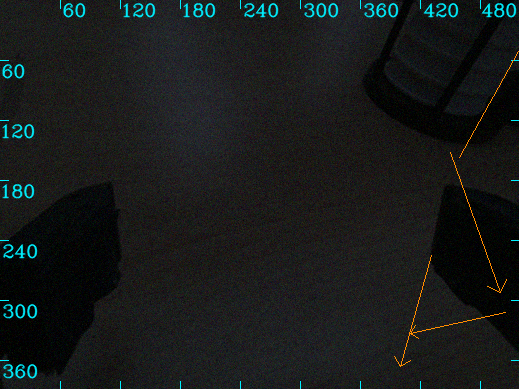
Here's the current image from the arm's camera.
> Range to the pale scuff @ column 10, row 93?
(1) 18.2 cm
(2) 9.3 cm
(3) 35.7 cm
1
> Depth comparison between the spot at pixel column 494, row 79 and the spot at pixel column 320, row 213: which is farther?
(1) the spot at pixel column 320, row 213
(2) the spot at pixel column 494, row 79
2
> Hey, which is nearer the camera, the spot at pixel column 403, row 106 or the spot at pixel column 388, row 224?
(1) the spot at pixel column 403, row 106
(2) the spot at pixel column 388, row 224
2
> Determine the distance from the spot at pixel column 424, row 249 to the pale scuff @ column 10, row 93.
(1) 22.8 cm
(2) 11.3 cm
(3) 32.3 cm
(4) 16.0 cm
1
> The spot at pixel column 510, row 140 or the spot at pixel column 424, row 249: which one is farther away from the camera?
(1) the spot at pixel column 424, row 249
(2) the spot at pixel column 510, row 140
2
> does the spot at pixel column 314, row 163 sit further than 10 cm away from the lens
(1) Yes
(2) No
1
